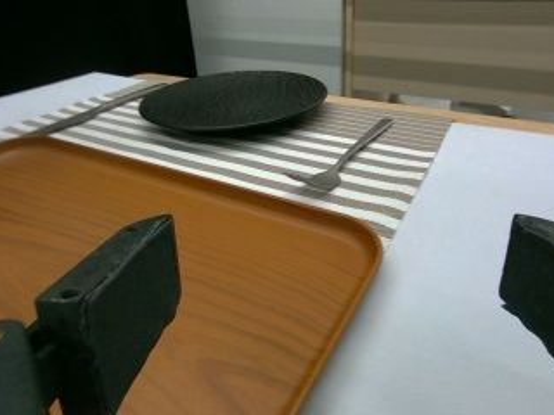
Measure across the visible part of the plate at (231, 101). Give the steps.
Physical size ≈ 20.3 cm
Edge pixels: (139, 111), (326, 91)
Apparent size = sqrt((326 - 139)^2 + (111 - 91)^2) = 188 px
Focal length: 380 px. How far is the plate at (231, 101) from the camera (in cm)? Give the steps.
Depth = focal length * physical size / apparent size = 380 * 20.3 / 188 = 41.0 cm
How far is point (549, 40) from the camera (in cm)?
114.5
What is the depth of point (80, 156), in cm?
34.1
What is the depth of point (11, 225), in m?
0.256
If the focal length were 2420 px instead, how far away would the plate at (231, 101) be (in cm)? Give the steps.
Depth = focal length * physical size / apparent size = 2420 * 20.3 / 188 = 261.3 cm
